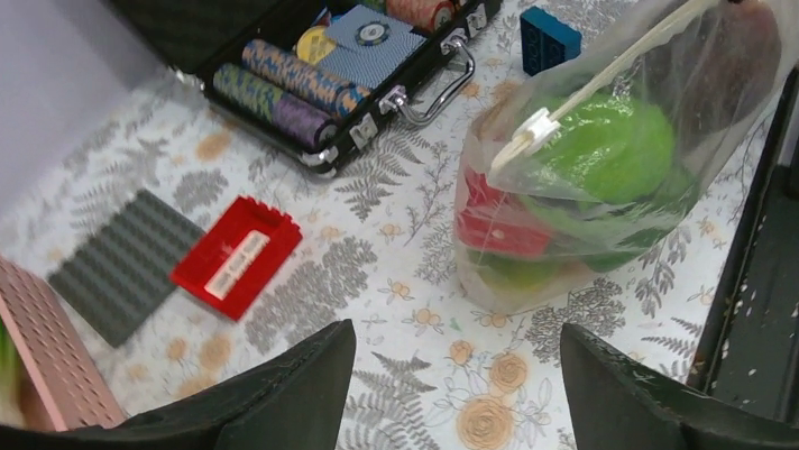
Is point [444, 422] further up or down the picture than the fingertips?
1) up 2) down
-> 2)
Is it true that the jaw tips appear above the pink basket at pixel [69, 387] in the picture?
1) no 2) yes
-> 2)
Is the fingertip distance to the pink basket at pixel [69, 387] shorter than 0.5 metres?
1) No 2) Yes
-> 2)
